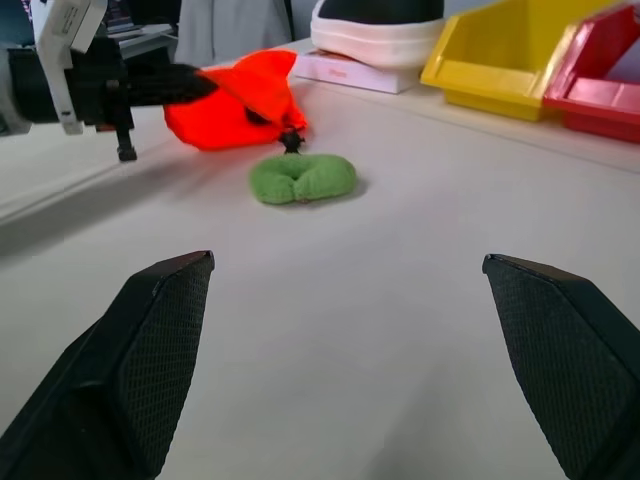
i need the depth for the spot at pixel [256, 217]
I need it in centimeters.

Roughly 27.0cm.

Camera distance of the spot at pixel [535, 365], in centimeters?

It's 7.8cm away.

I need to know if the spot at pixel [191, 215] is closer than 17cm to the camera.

no

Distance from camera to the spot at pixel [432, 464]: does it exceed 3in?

yes

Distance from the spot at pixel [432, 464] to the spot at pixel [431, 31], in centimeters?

40.8cm

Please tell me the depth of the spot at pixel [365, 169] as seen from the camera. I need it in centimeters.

The camera is 30.8cm from the spot at pixel [365, 169].

